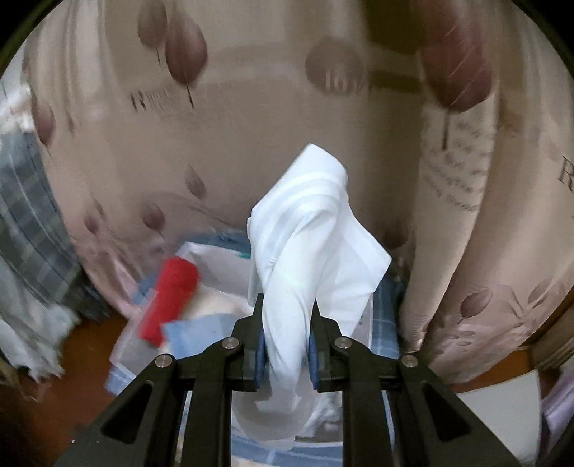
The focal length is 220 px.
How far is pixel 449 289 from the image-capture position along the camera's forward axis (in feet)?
1.109

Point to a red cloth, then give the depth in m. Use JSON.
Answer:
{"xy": [170, 294], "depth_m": 0.248}

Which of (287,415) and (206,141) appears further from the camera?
(206,141)

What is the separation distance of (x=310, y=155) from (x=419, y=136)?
9.02 inches

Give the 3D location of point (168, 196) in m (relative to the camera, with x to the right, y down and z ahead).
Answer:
(-0.287, -0.115, 0.477)

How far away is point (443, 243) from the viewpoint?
19.4 cm

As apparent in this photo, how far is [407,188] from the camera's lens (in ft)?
1.052

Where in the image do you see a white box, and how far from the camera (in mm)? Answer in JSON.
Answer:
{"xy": [212, 257], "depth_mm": 354}

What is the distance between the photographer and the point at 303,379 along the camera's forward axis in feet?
0.298

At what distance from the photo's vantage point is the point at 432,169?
0.175 meters

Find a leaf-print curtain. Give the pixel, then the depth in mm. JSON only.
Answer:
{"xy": [251, 125], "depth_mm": 316}

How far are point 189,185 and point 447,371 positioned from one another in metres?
0.911

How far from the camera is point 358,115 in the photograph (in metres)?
0.259

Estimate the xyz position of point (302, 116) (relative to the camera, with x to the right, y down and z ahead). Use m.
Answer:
(0.024, -0.185, 0.284)

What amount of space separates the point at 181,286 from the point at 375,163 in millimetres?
330

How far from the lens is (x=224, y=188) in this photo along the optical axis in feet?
1.444

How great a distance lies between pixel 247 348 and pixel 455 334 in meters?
0.502

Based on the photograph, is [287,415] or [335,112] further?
[335,112]

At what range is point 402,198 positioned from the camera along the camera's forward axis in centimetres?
34.1

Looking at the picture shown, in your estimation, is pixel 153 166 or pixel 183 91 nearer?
pixel 183 91
